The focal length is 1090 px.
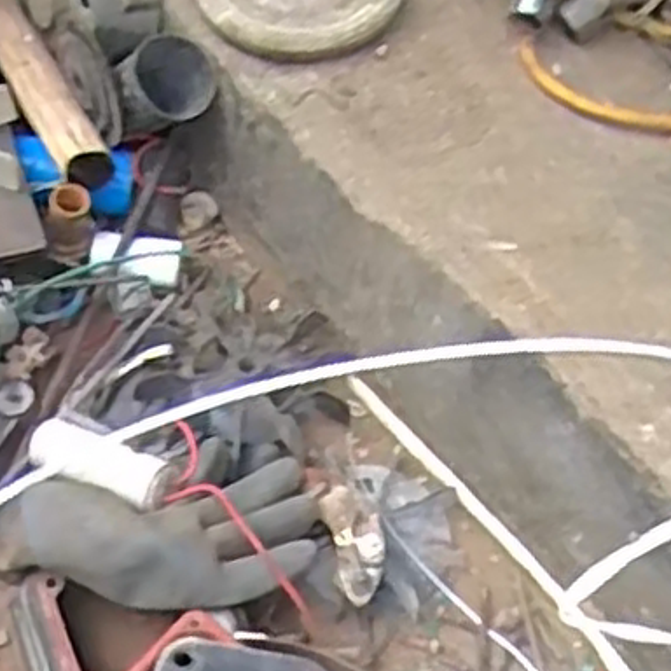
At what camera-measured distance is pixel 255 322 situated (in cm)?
79.9

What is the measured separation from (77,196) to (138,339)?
11.3 cm

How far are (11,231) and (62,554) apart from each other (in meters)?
0.259

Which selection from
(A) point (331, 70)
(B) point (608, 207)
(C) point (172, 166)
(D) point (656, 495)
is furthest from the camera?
(C) point (172, 166)

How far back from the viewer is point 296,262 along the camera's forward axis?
2.603 ft

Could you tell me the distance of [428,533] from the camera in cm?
69.3

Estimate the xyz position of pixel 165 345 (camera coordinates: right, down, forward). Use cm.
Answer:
(-12.0, 0.7, 76.0)

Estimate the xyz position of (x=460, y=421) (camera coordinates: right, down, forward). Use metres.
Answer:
(0.079, 0.055, 0.695)

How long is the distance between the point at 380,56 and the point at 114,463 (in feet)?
1.095

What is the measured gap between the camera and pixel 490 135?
697 millimetres

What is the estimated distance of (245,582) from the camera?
612 millimetres

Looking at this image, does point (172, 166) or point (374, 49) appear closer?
point (374, 49)

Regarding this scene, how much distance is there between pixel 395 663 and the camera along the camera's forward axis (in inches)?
25.65

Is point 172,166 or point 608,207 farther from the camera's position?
point 172,166

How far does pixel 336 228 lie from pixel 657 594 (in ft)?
1.000

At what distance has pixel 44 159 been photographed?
2.710ft

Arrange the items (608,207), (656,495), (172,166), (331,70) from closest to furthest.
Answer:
(656,495) → (608,207) → (331,70) → (172,166)

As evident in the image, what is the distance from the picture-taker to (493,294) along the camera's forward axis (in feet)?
2.038

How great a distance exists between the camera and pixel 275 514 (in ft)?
2.153

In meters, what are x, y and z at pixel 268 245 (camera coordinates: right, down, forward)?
(-0.051, -0.068, 0.827)

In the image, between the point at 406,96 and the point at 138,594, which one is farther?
the point at 406,96

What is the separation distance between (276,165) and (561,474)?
0.287 m

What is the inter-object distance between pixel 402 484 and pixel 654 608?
186 mm
